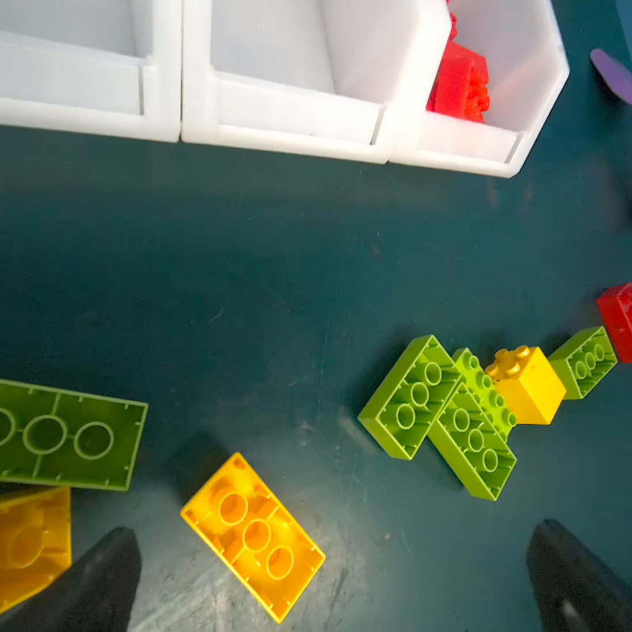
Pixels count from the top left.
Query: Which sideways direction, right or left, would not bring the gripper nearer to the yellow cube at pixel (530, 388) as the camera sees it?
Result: left
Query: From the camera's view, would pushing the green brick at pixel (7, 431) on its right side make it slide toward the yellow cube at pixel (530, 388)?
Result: no
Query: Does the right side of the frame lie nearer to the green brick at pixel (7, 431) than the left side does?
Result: no
